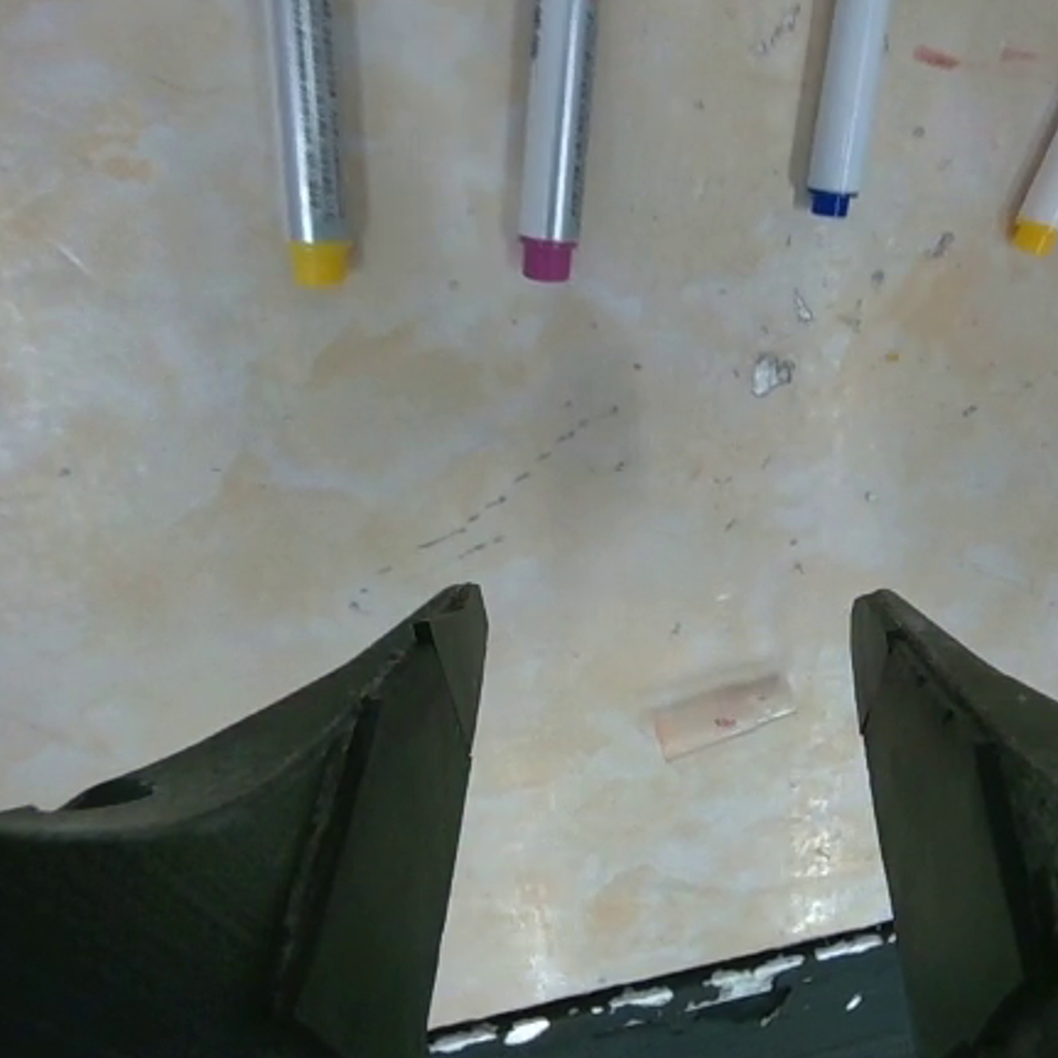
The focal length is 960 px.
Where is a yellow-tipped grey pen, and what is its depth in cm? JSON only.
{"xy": [310, 99], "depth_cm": 15.1}
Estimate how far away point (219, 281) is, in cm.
16.7
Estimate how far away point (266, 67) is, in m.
0.156
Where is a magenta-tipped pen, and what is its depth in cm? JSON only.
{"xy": [560, 99], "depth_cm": 15.9}
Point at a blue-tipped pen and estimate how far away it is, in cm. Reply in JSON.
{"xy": [857, 52], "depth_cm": 16.8}
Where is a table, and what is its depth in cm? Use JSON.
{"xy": [163, 541], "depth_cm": 18.2}
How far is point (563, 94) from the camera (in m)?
0.159
